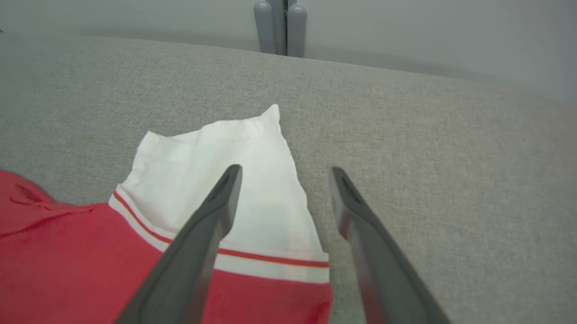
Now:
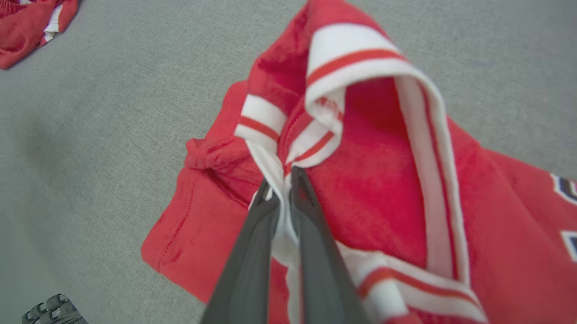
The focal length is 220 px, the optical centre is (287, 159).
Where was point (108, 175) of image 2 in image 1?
out of view
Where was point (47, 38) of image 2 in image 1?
out of view
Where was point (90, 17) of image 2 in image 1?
out of view
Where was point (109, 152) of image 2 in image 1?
out of view
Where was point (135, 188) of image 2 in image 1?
out of view
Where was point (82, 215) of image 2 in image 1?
out of view
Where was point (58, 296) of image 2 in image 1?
out of view
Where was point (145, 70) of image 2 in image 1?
out of view
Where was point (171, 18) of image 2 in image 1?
out of view
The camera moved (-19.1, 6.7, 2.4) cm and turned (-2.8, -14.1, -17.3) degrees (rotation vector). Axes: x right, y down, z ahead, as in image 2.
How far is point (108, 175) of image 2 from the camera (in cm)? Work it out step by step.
In image 1: out of view, so can't triangulate
Depth ≈ 19.1 cm
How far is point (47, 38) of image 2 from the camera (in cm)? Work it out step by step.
In image 1: out of view, so can't triangulate
Depth ≈ 28.3 cm
